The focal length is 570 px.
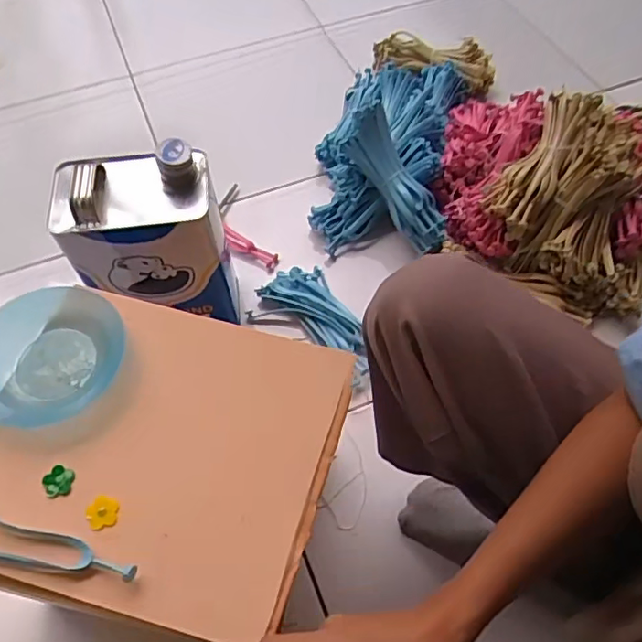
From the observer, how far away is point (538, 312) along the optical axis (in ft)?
1.347

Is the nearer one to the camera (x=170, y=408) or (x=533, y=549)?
(x=533, y=549)

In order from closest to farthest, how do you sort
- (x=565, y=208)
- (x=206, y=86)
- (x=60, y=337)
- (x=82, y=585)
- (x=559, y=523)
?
(x=559, y=523), (x=82, y=585), (x=60, y=337), (x=565, y=208), (x=206, y=86)

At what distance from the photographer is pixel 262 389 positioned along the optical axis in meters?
0.486

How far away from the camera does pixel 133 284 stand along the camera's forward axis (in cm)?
65.5

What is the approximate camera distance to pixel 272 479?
467mm

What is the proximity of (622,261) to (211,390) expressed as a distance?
568mm

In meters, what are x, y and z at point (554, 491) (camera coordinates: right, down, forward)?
(0.150, 0.110, 0.365)

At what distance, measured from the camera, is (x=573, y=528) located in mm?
355

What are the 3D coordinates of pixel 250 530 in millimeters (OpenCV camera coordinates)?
(-55, 163, 442)

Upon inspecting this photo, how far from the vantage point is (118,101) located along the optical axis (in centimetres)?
104.9

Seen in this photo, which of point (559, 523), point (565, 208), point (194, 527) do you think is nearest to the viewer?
point (559, 523)

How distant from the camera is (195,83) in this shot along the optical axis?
1.115 m

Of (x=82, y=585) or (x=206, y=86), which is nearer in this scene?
(x=82, y=585)

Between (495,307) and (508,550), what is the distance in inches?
6.37

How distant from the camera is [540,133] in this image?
0.738 m

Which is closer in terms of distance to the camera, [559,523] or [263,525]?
[559,523]

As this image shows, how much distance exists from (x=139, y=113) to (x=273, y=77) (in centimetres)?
28.3

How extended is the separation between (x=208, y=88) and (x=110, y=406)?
857 mm

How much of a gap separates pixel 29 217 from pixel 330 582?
0.954 m

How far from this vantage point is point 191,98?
3.785ft

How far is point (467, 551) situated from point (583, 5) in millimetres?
979

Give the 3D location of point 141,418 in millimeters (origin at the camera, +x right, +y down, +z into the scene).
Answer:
(-150, 81, 473)
